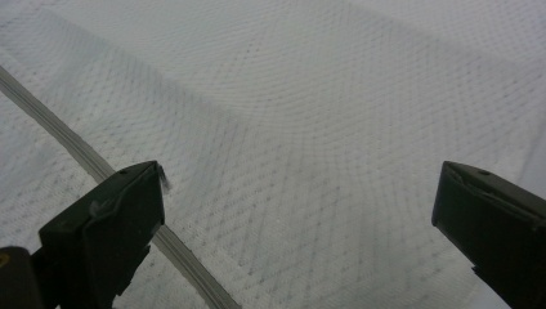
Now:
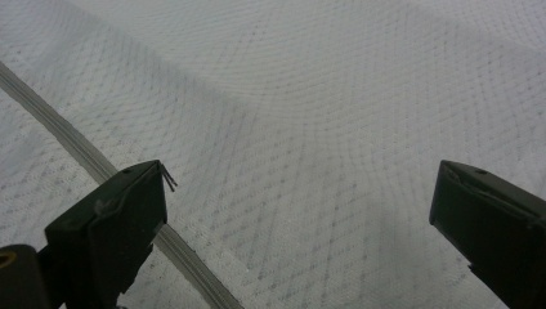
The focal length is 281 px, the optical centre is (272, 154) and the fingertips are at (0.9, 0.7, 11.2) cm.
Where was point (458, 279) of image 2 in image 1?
[433, 273]
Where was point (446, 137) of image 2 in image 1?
[427, 142]
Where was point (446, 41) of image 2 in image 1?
[427, 54]
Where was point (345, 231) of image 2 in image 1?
[329, 229]
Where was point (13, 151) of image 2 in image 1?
[28, 162]
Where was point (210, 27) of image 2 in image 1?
[208, 46]
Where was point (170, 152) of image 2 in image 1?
[170, 161]
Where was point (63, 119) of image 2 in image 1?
[73, 132]
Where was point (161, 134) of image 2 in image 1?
[162, 144]
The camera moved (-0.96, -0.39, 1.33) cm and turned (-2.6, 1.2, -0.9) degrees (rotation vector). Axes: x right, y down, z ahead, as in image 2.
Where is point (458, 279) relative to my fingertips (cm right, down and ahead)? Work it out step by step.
In image 1: (433, 273)
Lens distortion: small
Without the rotation = (433, 273) rotated by (2.6, -1.2, 0.9) degrees = (421, 259)
Shift in x = 421 - 458 = -37 px
Pixels from centre = 421 - 272 = 149 px
Depth = (focal length * move right - pixels from centre * move ahead) / shift = (281 * (-0.96) - 149 * 1.33) / (-37) = (-269.76 - 198.17) / (-37) = -467.93 / (-37) = 12.6 cm
Right of the camera ≈ 8.5 cm
Down from the camera ≈ 5.7 cm
From the fingertips = (right, down, depth) - fingertips = (8.5, 5.7, 12.6) - (0.9, 0.7, 11.2) = (7.6, 5.0, 1.4) cm
Between the fingers? no
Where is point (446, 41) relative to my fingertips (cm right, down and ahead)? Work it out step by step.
In image 1: (427, 54)
Lens distortion: small
Without the rotation = (427, 54) rotated by (2.6, -1.2, 0.9) degrees = (424, 43)
Shift in x = 424 - 446 = -22 px
Pixels from centre = 424 - 272 = 152 px
Depth = (focal length * move right - pixels from centre * move ahead) / shift = (281 * (-0.96) - 152 * 1.33) / (-22) = (-269.76 - 202.16) / (-22) = -471.92 / (-22) = 21.5 cm
Right of the camera = (x - centre x) * depth / focal length = (446 - 272) * 21.5 / 281 = 13.3 cm
Down from the camera = (y - centre y) * depth / focal length = (41 - 154) * 21.5 / 281 = -8.6 cm
From the fingertips = (right, down, depth) - fingertips = (13.3, -8.6, 21.5) - (0.9, 0.7, 11.2) = (12.4, -9.3, 10.3) cm
Between the fingers? no
